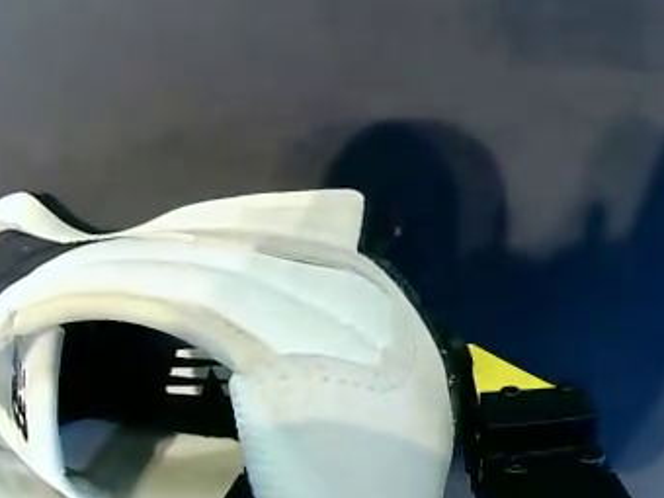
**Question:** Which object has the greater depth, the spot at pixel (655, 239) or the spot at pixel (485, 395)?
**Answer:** spot at pixel (655, 239)

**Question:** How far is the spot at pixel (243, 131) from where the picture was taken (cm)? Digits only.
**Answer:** 15.3

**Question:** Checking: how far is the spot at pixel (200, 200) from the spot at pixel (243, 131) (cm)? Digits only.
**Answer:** 3.2

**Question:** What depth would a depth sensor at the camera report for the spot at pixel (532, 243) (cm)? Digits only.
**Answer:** 14.8

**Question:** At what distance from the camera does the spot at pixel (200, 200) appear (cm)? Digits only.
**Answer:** 15.7

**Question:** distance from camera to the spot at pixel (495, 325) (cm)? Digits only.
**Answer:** 15.3

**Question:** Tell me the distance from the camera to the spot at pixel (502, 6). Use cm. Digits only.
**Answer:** 13.8

